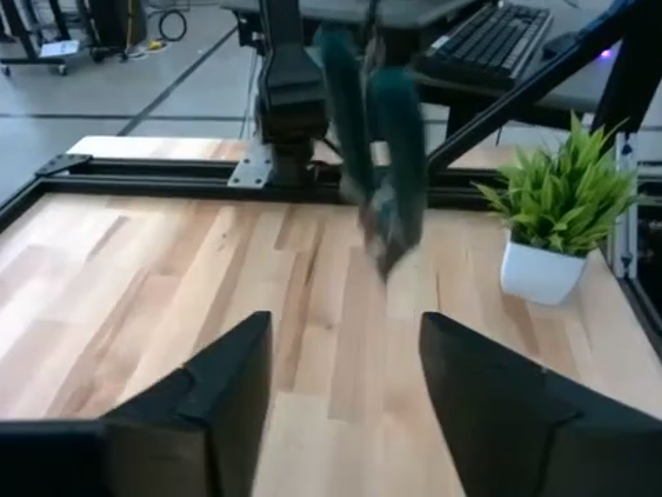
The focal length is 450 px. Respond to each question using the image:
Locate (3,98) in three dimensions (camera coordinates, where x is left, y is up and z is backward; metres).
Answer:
(2.411, 1.102, -3.139)

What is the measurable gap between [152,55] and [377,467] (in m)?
4.225

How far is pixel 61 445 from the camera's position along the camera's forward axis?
0.034 meters

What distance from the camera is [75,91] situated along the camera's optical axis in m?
3.217

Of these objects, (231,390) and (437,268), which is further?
(437,268)

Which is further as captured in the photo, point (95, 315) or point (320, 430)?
point (95, 315)

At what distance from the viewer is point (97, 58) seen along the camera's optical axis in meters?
3.733

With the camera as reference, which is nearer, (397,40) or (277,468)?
(277,468)

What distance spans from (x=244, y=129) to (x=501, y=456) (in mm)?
2771

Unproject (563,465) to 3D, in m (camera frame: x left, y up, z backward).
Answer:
(-0.029, -0.028, -0.058)

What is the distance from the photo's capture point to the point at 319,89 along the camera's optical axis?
1.627ft

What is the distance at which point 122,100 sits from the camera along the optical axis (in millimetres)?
3076

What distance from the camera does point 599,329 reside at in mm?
415

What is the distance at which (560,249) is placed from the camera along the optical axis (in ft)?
1.211

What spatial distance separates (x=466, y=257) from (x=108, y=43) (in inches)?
168.13

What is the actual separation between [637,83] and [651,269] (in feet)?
0.840

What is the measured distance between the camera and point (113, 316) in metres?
0.433
